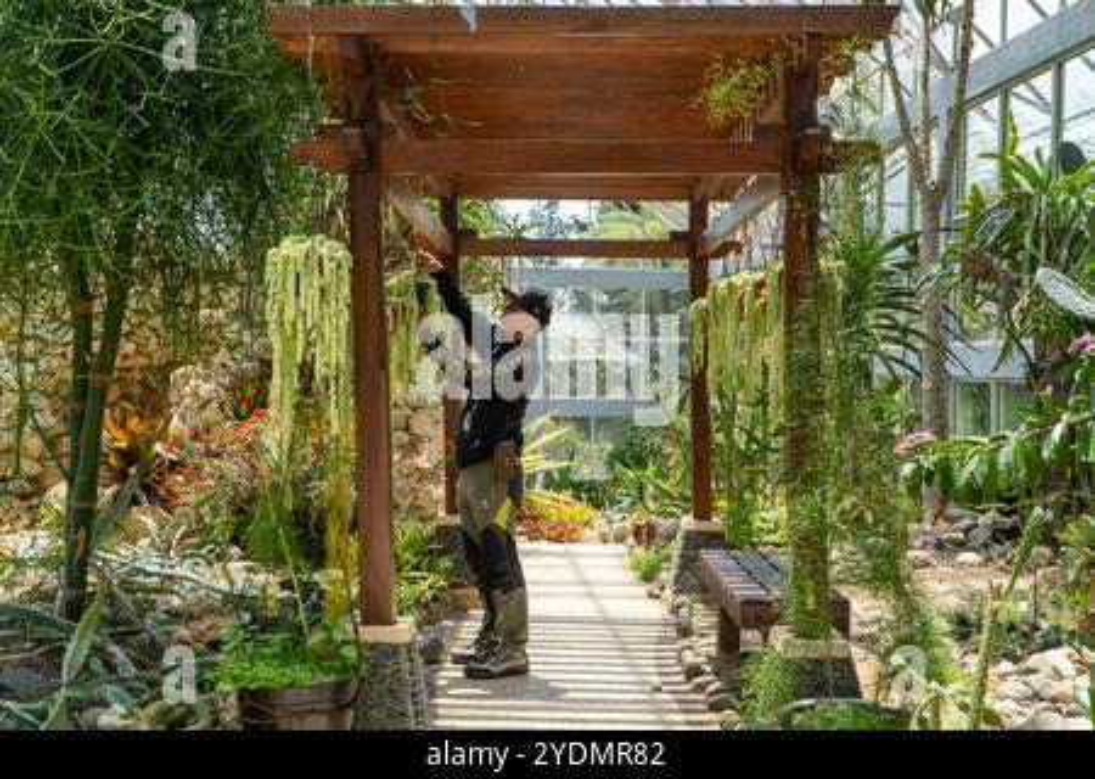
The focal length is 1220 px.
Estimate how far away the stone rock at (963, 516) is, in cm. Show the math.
Edge pixels: (944, 514), (977, 517)
Physical span ≈ 22.6 cm
Span in the image = √((977 - 944)² + (517 - 514)²) = 33 px
Distance = focal length · physical span / span in the image = 1220 · 22.6 / 33 = 835.5 cm
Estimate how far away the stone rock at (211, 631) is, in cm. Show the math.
Edge pixels: (189, 636), (233, 620)
Physical span ≈ 16.0 cm
Span in the image = √((233 - 189)² + (636 - 620)²) = 47 px
Distance = focal length · physical span / span in the image = 1220 · 16.0 / 47 = 415.3 cm
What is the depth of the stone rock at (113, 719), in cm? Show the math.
Edge pixels: (95, 722), (136, 722)
Physical span ≈ 10.8 cm
Span in the image = 136 - 95 = 41 px
Distance = focal length · physical span / span in the image = 1220 · 10.8 / 41 = 321.4 cm
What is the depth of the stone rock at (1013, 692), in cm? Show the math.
Edge pixels: (994, 689), (1033, 692)
Physical span ≈ 13.0 cm
Span in the image = √((1033 - 994)² + (692 - 689)²) = 39 px
Distance = focal length · physical span / span in the image = 1220 · 13.0 / 39 = 406.7 cm
